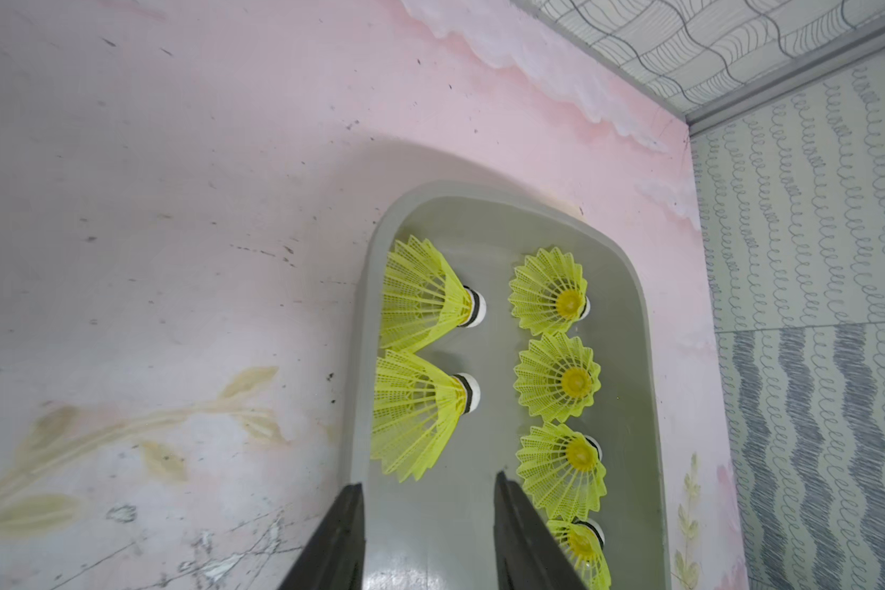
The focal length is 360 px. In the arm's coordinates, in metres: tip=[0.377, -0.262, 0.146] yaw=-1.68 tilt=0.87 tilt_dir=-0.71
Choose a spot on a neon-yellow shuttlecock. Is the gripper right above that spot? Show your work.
Neon-yellow shuttlecock: pixel (422, 398)
Spot straight below the gripper: (302, 442)
Offset right in the picture ≈ 0.050 m
Offset up in the picture ≈ 0.023 m
Picture right, in the arm's axes = (cos(yaw), sin(yaw)) = (cos(-1.68), sin(-1.68)) = (-0.109, -0.994)
Picture up, in the arm's axes = (-sin(yaw), cos(yaw)) = (0.994, -0.109)
Move = offset right × picture right + offset up × picture up = 0.050 × (-0.109, -0.994) + 0.023 × (0.994, -0.109) = (0.017, -0.052) m
Goal = tip + move = (0.377, -0.262) + (0.017, -0.052) = (0.394, -0.314) m
Distance to move = √(0.017² + (-0.052)²) = 0.055 m
Lined up (within 0.02 m)? 0.055 ≥ 0.02, so no
